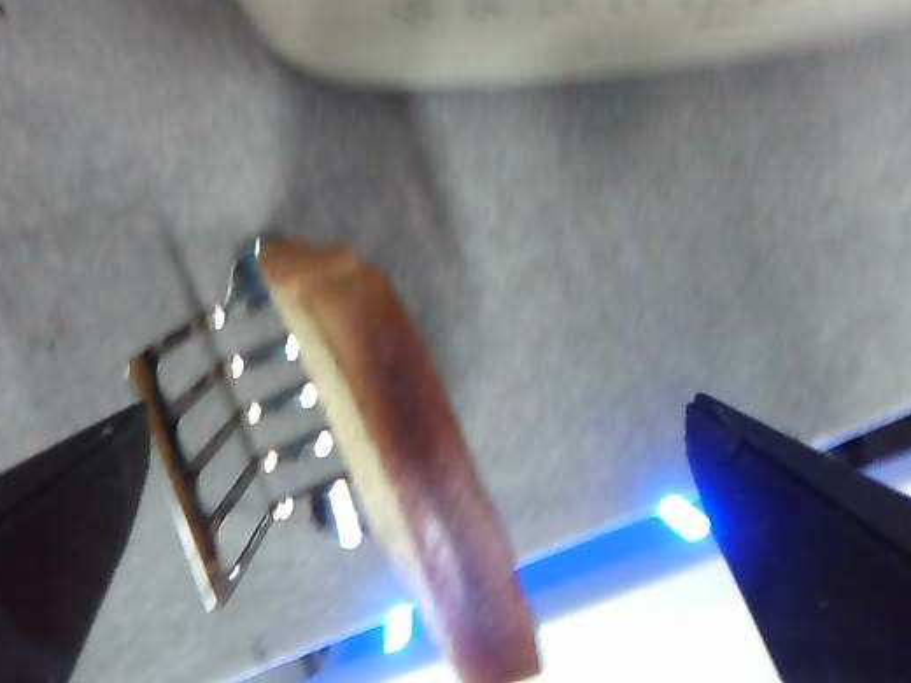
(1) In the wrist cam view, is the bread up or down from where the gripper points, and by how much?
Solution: 2.8 cm down
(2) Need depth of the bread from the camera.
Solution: around 15.5 cm
